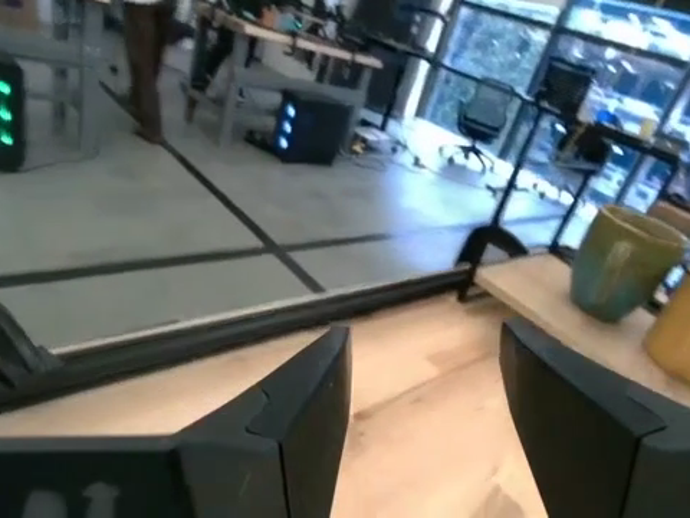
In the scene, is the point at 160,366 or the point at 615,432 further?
the point at 160,366

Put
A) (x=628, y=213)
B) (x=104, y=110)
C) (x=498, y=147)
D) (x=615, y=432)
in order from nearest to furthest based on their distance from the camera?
(x=615, y=432) < (x=628, y=213) < (x=104, y=110) < (x=498, y=147)

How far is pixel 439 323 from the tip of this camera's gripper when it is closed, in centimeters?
39.5

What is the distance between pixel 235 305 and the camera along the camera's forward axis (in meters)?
1.79

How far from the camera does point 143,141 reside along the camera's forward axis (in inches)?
117.04

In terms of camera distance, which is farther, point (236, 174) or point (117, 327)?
point (236, 174)

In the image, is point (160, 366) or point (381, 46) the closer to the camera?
point (160, 366)

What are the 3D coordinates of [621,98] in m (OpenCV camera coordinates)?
(2.305, -1.337, 3.698)

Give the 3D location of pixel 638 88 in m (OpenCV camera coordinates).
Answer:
(2.384, -1.384, 3.588)

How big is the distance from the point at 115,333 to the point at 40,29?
1897mm

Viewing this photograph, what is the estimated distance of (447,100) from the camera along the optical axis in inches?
195.90

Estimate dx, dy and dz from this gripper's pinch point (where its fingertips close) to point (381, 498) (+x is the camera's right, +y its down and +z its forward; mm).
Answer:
(4, 129, 179)

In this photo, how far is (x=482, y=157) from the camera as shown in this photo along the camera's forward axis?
4.82 metres

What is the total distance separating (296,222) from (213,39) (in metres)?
1.65

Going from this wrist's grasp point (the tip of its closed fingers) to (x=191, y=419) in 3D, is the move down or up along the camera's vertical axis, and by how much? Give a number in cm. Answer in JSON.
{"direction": "down", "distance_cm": 8.2}

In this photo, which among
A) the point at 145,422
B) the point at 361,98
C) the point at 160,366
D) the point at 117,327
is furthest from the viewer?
the point at 361,98

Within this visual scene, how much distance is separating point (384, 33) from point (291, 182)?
1.52 m

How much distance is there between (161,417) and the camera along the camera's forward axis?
297 millimetres

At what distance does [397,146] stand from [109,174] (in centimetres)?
280.1

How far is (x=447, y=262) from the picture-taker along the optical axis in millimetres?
2660

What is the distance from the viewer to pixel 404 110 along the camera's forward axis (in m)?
5.18

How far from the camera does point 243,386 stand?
1.114 ft

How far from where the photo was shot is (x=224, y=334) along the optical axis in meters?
0.36

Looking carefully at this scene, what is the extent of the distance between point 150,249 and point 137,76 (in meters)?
1.63

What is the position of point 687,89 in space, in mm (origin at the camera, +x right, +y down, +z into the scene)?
(2635, -1301, 3364)

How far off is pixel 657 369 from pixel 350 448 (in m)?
0.33

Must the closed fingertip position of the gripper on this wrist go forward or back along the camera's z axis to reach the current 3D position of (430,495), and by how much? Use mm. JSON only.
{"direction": "forward", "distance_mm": 189}
